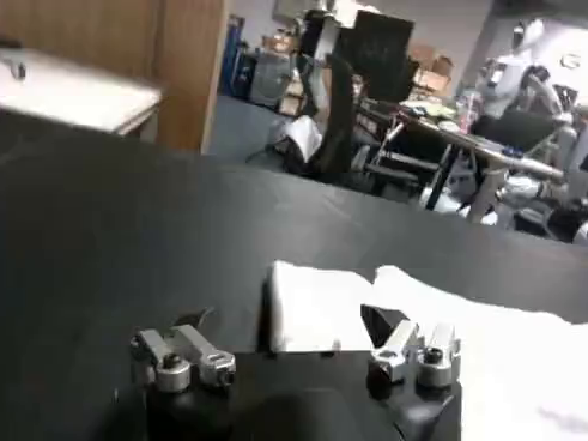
(1) Find the depth of the point at (144,65). Report lengths in feet.
Solution: 4.1
(2) how far is it the point at (581,221) to the point at (468,36)
Report lengths in feet.
Solution: 18.0
(3) Which lies at a shorter distance from the camera: the point at (272,228) or the point at (486,28)?
Solution: point at (272,228)
(4) Range to the point at (55,110)? Report lengths in feet.
Solution: 2.0
(5) Work out how far the point at (121,339) is from the camera's viewpoint. Report lengths in feet.
Solution: 0.8
(6) Depth estimate for the point at (468,36), please. Report lengths in feet.
Solution: 20.5
(7) What is the true 3D distance from the point at (121,339) to the point at (144,65)? Report lengths in feet.
Solution: 4.0
(8) Estimate depth: the point at (581,221). Report lengths in feet.
Solution: 5.9
